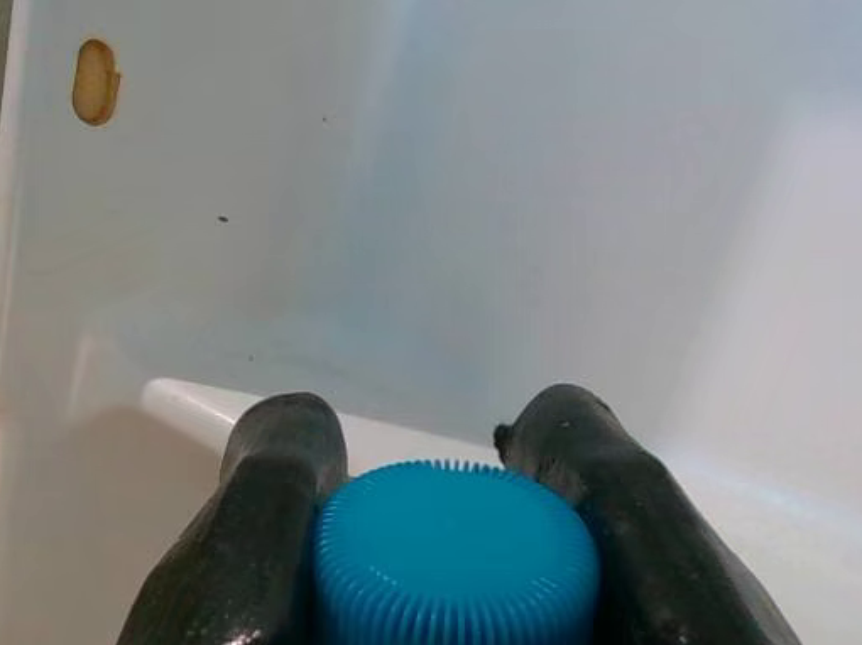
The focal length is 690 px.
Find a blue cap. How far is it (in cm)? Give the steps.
Position in the image: (457, 569)
Endpoints: (316, 596), (590, 620)
Apparent span = √((590 − 316)² + (620 − 596)²) = 275 px
Actual span ≈ 2.6 cm
Depth = focal length × actual span / apparent span = 690 × 2.6 / 275 = 6.5 cm
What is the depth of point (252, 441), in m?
0.080
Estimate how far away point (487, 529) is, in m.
0.069
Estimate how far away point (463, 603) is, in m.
0.060
